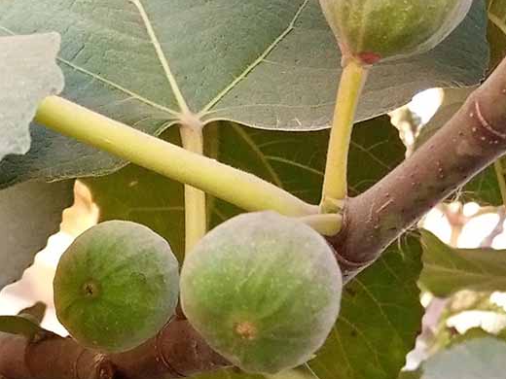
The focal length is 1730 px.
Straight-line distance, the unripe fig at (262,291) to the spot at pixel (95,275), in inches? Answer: 2.3
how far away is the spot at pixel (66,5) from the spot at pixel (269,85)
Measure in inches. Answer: 2.1
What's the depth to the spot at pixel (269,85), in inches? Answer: 17.2
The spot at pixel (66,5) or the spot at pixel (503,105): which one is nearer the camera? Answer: spot at pixel (503,105)
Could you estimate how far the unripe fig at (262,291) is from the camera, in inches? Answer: 13.7
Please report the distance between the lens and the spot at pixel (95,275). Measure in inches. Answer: 15.4
